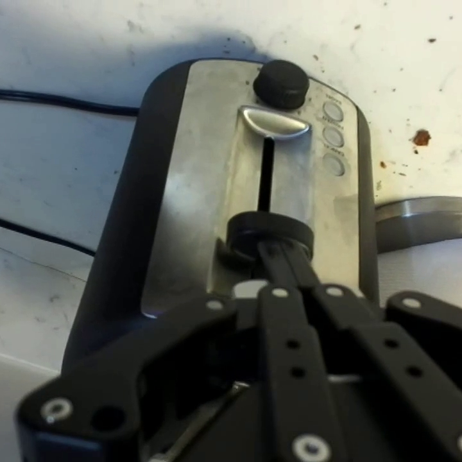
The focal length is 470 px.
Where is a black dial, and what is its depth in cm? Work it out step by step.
Pixel: (281, 84)
Edges: (257, 76), (306, 93)
Apparent size = sqrt((306 - 257)^2 + (93 - 76)^2) = 52 px
Physical size ≈ 2.6 cm
Depth = focal length * physical size / apparent size = 470 * 2.6 / 52 = 23.5 cm
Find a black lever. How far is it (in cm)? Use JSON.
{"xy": [270, 232], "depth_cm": 17.6}
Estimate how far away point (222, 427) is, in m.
0.082
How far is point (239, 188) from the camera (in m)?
0.210
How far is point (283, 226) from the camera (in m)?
0.178
